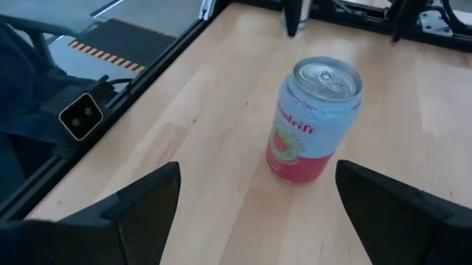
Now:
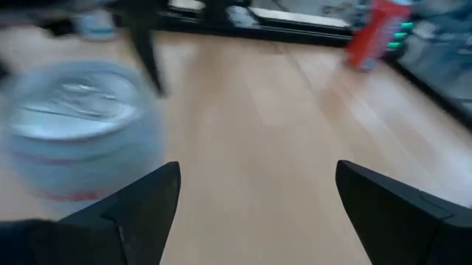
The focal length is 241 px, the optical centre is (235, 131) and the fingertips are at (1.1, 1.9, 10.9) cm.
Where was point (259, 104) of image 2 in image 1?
[424, 110]
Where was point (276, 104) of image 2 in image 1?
[443, 116]
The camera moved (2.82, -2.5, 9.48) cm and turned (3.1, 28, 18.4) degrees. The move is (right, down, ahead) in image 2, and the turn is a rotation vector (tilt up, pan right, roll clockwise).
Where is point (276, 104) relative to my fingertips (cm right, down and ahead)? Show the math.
Match in image 1: (443, 116)
Lens distortion: small
Corrected for the turn = (443, 116) rotated by (-3.1, -28, -18.4) degrees = (281, 97)
Shift in y = 97 - 104 = -7 px, too small to triangulate
Estimated depth ≈ 33.2 cm
Right of the camera = (x - centre x) * depth / focal length = (276 - 235) * 33.2 / 241 = 5.6 cm
Down from the camera = (y - centre y) * depth / focal length = (104 - 131) * 33.2 / 241 = -3.7 cm
Offset = (right, down, depth) - fingertips = (5.6, -3.7, 33.2) - (1.1, 1.9, 10.9) = (4.5, -5.6, 22.3) cm
Between the fingers? no
